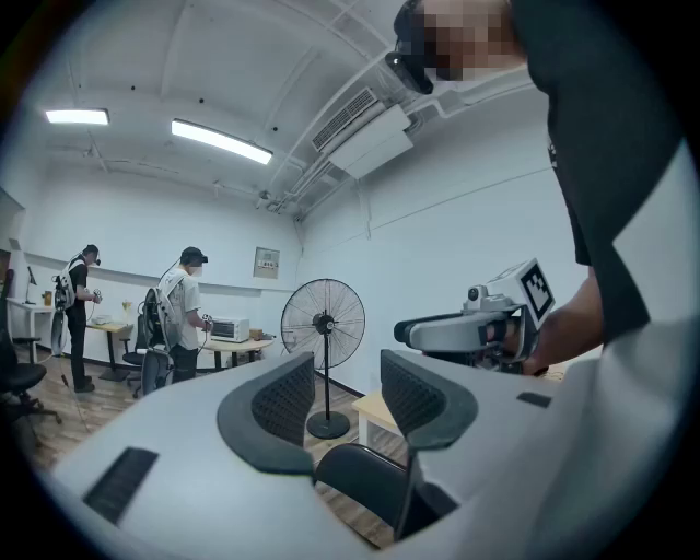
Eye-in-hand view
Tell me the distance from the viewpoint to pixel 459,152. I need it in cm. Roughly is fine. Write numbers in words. One hundred thirty-two centimetres
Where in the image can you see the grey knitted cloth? No grey knitted cloth in view
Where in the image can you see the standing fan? 323,328
